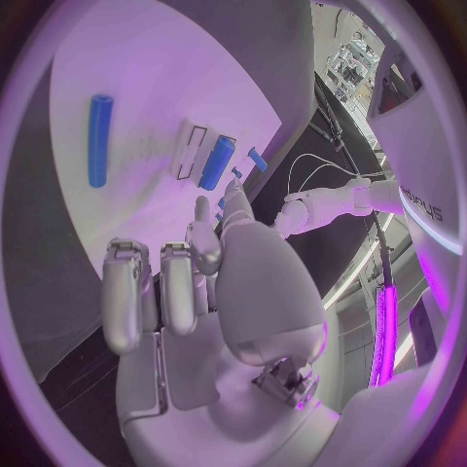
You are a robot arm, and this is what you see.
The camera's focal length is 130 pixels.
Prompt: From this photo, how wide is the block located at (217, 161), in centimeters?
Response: Approximately 2 centimeters.

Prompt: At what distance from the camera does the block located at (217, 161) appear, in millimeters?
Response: Approximately 155 millimeters.

